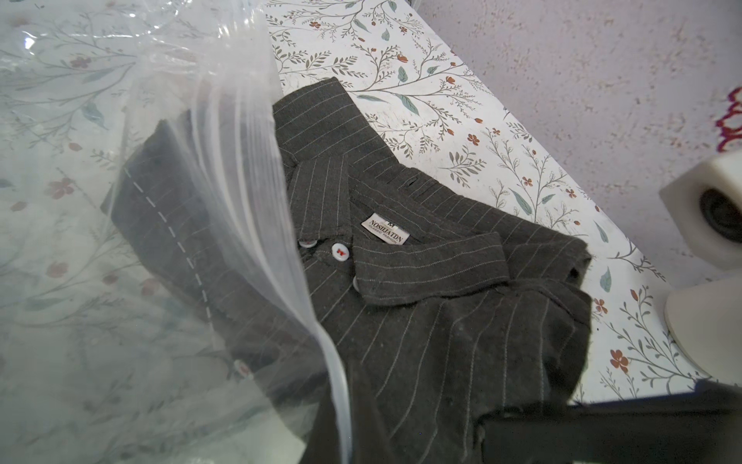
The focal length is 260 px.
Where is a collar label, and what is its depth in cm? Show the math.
Location: (377, 224)
Endpoints: (367, 219), (404, 242)
Size in the image = √((404 − 367)² + (242 − 219)²) = 44 px
True size ≈ 3.5 cm
Distance from the camera = focal length × true size / size in the image = 260 × 3.5 / 44 = 20.7 cm
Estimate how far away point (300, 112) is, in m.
0.255
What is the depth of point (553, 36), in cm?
35.9
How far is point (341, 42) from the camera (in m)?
0.342
